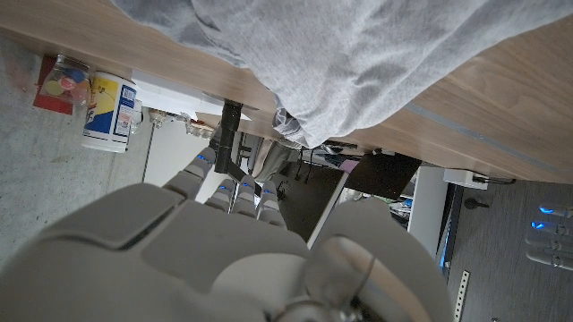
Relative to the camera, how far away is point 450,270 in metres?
1.708

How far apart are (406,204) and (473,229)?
501mm

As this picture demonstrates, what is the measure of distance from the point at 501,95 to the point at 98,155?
56.77 inches

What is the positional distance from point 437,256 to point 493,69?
2.194 metres

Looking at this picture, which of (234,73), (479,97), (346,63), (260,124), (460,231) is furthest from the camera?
(460,231)

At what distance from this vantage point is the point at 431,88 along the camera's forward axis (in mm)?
241

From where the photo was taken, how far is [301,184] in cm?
84.6

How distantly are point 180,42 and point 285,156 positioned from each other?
54.03 inches

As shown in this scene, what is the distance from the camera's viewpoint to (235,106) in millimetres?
510

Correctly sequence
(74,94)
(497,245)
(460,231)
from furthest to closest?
(460,231), (497,245), (74,94)

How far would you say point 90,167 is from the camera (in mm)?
973

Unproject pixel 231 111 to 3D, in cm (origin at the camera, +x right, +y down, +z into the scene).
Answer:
(-13.1, -12.9, 50.8)

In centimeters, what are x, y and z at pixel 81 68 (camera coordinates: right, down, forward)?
(-57.2, -25.5, 56.3)

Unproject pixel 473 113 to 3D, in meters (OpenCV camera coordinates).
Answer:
(0.269, -0.069, 0.280)

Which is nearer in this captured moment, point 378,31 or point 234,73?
point 378,31

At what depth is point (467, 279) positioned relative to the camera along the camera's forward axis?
1.583m

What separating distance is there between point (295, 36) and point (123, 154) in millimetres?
1620

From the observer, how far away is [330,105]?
0.202 m

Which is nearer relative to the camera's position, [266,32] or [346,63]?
[266,32]

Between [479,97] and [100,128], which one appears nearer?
[479,97]

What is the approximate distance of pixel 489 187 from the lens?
5.167 ft

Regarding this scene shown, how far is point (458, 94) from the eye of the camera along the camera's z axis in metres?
0.240

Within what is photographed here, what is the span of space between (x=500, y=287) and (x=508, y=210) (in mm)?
507
